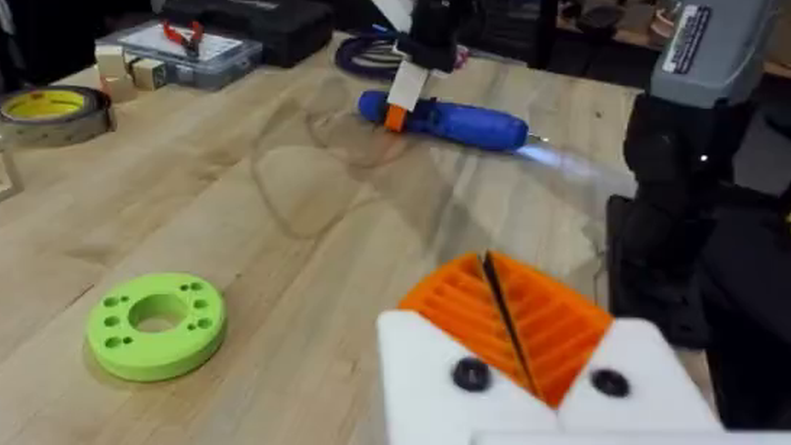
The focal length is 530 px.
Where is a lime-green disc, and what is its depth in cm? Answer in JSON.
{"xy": [155, 323], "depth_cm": 37.2}
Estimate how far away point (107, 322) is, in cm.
35.0
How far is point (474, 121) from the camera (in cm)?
60.9
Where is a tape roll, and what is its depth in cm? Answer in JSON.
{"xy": [49, 116], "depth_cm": 58.1}
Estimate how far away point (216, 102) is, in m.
0.68
